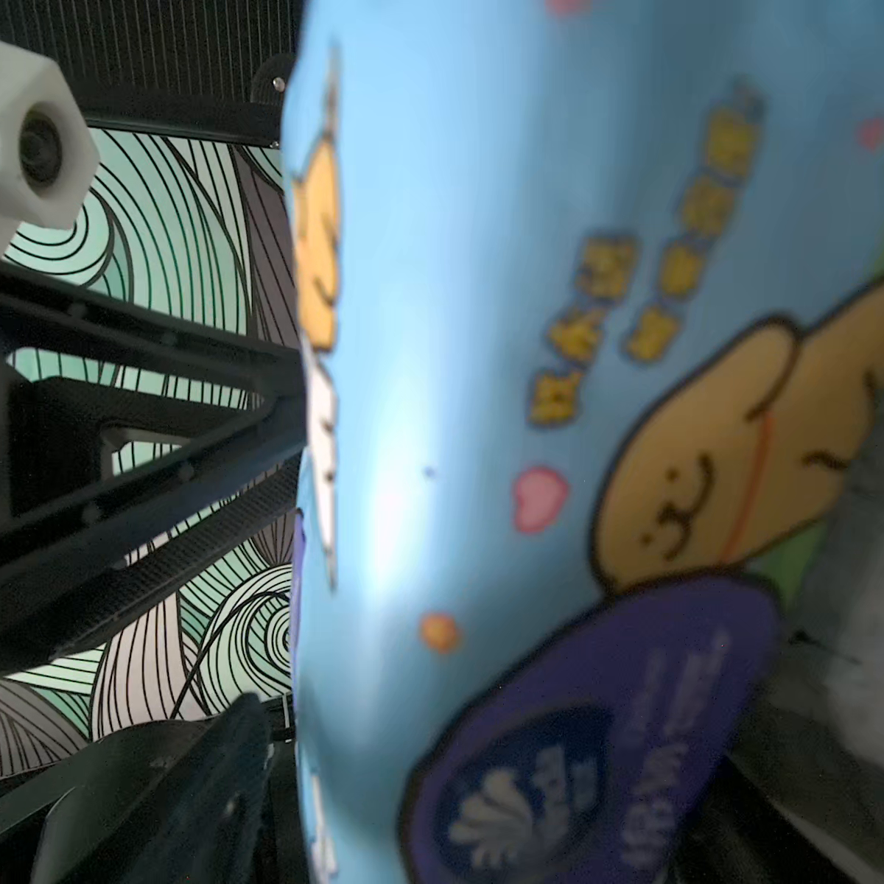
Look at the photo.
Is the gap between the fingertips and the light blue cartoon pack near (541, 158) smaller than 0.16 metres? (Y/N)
Y
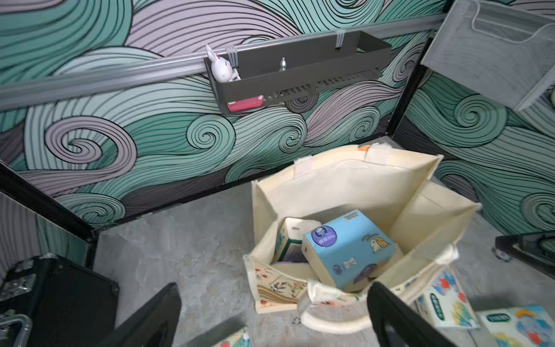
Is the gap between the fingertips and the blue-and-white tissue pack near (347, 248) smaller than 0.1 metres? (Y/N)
N
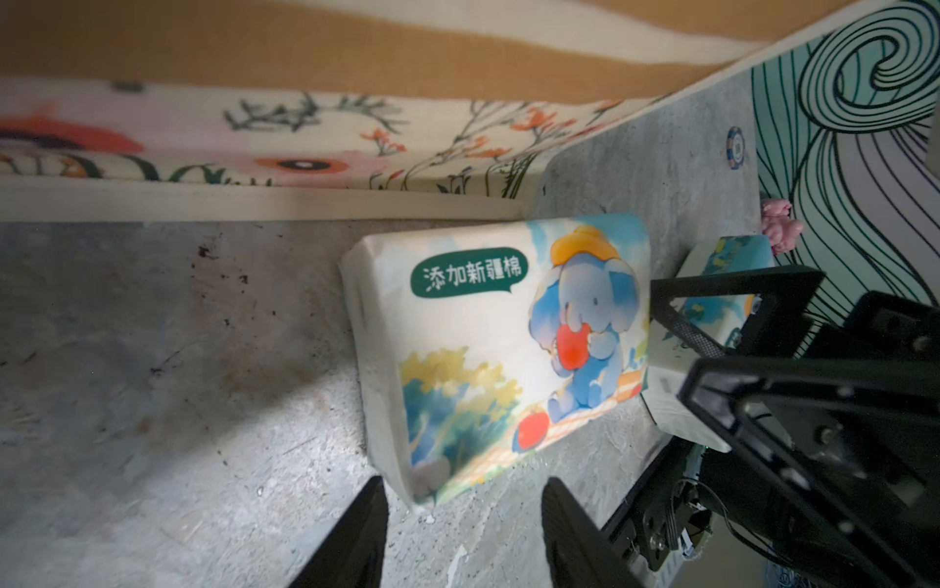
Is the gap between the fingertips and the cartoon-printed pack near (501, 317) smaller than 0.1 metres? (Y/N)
Y
